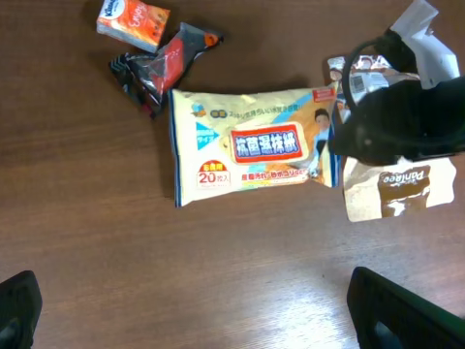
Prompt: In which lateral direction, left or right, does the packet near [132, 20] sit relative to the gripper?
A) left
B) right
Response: A) left

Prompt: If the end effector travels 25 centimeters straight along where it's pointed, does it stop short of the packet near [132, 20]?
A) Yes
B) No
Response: A) Yes

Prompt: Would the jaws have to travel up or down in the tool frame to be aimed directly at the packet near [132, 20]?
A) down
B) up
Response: B) up

